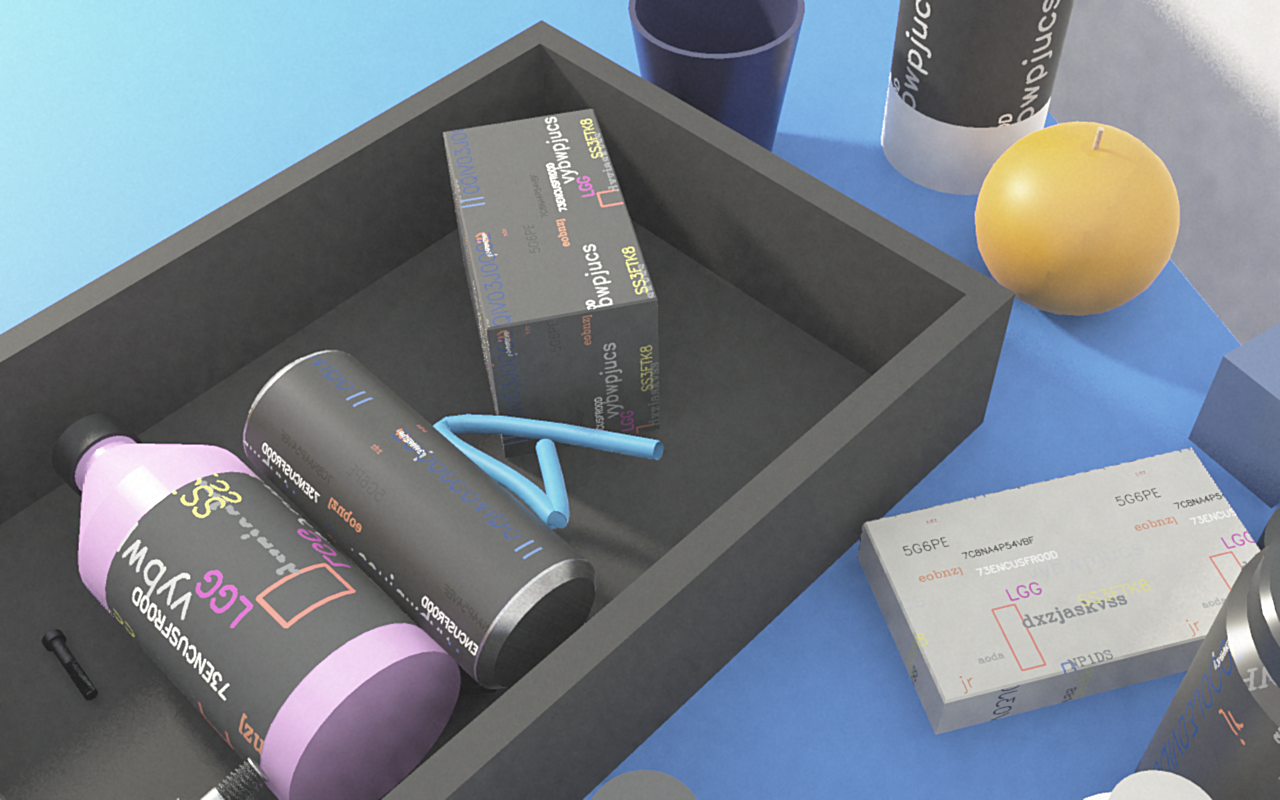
Comparing the box at (555, 276) and the bottle at (255, 615), the smaller distance from the camera belongs to the bottle.
Measured from the camera, the bolt at (69, 663) is 50.8 centimeters away.
The depth at pixel (513, 667) is 45.9 centimeters.
The distance separating the bottle at (255, 615) and the bolt at (69, 663) is roughly 10.7 centimeters.
The box at (555, 276) lies at a distance from pixel (79, 285) of about 25.4 centimeters.
Of pixel (886, 357) and pixel (292, 138), the more distant from the viewpoint is pixel (292, 138).
